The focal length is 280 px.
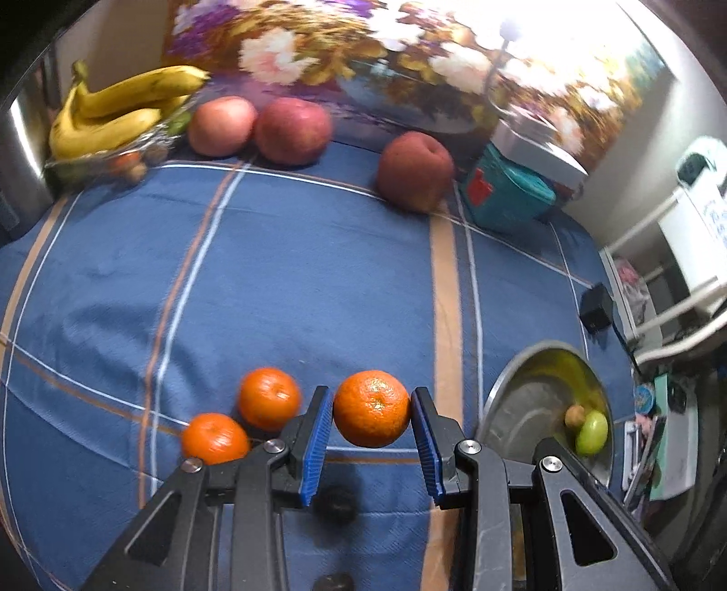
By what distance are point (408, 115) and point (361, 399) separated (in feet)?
0.997

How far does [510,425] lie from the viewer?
21.1 cm

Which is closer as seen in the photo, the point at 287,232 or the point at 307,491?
the point at 307,491

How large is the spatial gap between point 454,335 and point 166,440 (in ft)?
0.754

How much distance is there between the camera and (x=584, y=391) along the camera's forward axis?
0.782 ft

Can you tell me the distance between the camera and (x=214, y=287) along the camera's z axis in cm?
18.0

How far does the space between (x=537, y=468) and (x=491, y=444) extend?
0.158 meters

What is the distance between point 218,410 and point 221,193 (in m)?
0.184

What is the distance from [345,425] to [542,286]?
304mm

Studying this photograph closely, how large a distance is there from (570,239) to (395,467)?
0.472 m

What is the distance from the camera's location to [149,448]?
0.408ft

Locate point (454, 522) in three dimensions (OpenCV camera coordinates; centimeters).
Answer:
(6.6, 15.5, 16.5)

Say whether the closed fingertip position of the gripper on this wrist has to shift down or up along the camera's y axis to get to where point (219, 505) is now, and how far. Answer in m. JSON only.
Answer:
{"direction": "down", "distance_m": 0.020}

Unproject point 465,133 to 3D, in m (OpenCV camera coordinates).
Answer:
(0.117, -0.223, 0.266)

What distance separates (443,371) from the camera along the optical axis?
209 mm

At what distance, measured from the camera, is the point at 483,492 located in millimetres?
55

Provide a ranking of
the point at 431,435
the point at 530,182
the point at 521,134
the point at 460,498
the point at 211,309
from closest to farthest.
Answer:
the point at 460,498 → the point at 431,435 → the point at 211,309 → the point at 521,134 → the point at 530,182

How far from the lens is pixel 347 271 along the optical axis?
216mm

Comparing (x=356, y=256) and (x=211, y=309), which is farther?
(x=356, y=256)

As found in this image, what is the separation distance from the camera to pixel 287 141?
0.212 meters

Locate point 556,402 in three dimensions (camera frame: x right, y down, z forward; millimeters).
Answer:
(201, 88, 238)

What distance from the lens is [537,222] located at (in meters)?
0.360

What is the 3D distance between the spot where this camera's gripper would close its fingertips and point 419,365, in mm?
83

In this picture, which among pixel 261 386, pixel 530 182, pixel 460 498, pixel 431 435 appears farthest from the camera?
pixel 530 182

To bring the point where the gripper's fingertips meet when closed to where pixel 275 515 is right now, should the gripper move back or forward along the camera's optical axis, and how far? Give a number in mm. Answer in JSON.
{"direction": "back", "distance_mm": 81}

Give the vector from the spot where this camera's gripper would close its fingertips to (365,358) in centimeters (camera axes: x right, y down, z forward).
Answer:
(-0.2, -0.8, 6.3)

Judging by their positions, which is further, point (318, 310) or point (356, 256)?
point (356, 256)
